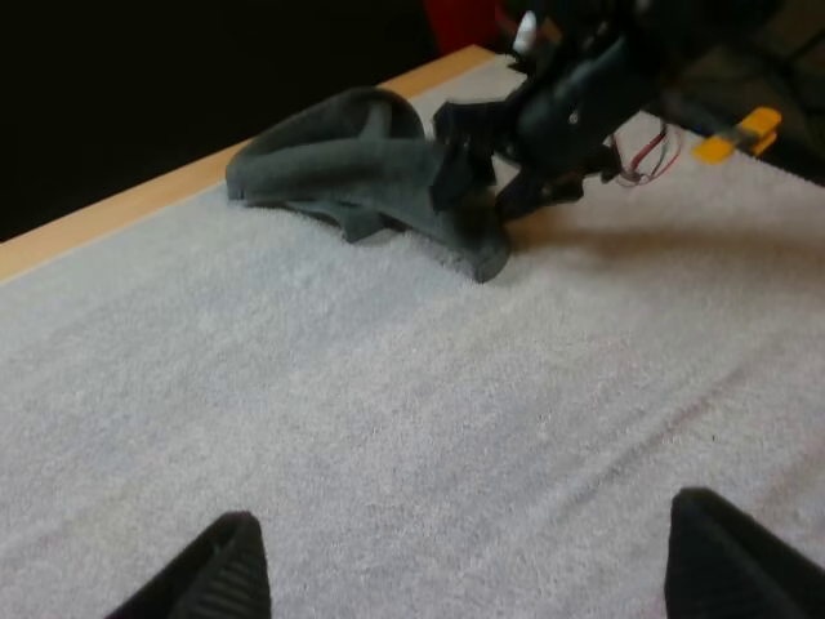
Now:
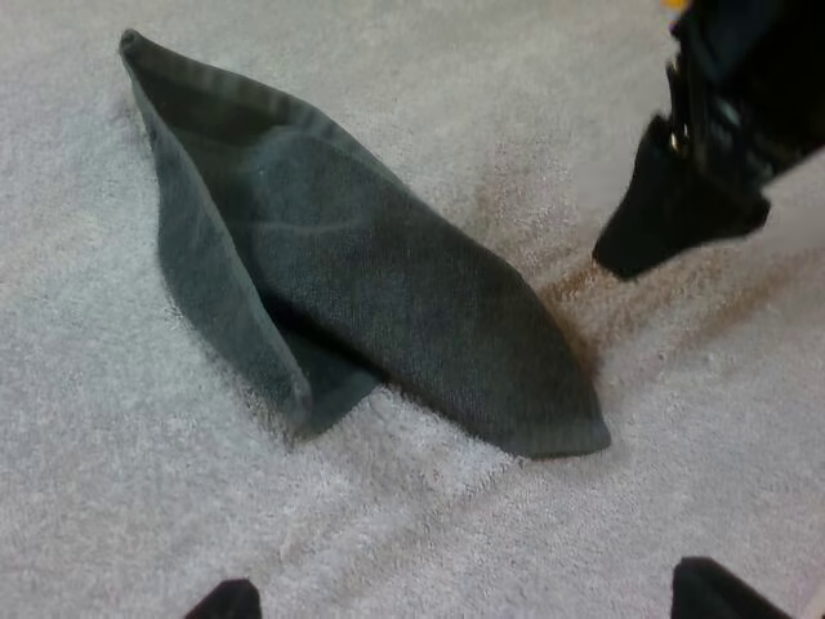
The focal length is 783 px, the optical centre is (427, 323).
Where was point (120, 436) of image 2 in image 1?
out of view
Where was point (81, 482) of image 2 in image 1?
out of view
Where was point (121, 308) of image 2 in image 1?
hidden
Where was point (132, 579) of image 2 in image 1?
out of view
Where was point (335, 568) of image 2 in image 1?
out of view
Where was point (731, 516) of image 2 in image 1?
out of view
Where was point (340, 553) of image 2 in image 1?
out of view
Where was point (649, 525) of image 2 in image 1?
out of view
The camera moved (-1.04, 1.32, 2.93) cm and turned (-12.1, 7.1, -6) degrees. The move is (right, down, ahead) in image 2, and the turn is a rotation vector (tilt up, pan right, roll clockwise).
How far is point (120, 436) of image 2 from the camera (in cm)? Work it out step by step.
In image 1: out of view, so can't triangulate
Depth by eye ≈ 30.3 cm
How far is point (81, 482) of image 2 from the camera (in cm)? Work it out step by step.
In image 1: out of view, so can't triangulate
Depth by eye ≈ 29.1 cm
